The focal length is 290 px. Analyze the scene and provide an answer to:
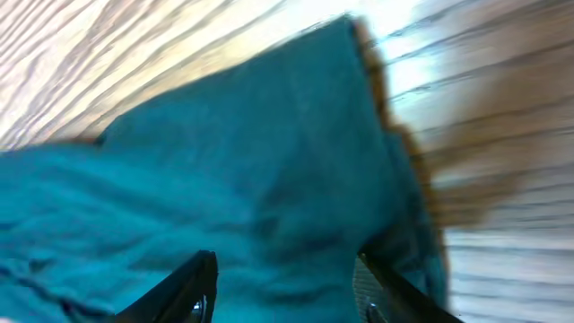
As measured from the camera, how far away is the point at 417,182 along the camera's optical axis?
94 millimetres

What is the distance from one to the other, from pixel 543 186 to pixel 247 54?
9.8 cm

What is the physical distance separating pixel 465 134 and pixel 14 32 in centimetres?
22.8

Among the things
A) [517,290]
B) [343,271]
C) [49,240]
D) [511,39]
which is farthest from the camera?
[49,240]

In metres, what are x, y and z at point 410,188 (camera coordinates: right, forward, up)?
(0.041, 0.095, -0.009)

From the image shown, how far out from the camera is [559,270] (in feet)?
0.277

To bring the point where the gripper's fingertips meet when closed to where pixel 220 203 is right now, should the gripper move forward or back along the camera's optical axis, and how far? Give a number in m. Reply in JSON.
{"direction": "forward", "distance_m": 0.040}

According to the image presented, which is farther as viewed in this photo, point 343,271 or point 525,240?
point 343,271

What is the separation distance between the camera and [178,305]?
64 millimetres

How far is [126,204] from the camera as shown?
0.166 m

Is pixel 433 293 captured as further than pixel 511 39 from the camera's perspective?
Yes

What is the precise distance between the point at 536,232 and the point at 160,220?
16.0 centimetres

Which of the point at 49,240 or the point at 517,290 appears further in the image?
the point at 49,240

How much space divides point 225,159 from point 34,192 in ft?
0.607

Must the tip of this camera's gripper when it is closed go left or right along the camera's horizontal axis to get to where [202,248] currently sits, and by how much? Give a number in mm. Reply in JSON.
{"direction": "left", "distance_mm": 43}

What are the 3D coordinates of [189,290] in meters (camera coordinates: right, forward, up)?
(-0.023, 0.071, -0.032)

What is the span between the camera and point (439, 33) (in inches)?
3.02

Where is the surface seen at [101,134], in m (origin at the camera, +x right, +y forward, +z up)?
(-0.101, 0.160, 0.015)

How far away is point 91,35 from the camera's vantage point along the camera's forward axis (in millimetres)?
135

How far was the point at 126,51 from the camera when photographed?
0.130m

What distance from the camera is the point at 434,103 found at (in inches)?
3.28

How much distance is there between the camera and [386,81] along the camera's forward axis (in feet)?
0.285

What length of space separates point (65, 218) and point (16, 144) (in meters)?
0.068

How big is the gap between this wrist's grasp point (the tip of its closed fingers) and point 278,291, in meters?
0.052

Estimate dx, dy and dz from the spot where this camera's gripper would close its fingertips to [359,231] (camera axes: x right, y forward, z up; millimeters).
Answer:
(28, 15, 8)

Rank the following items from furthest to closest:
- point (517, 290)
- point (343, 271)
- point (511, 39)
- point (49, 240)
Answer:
point (49, 240), point (343, 271), point (517, 290), point (511, 39)

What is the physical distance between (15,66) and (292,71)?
18.6cm
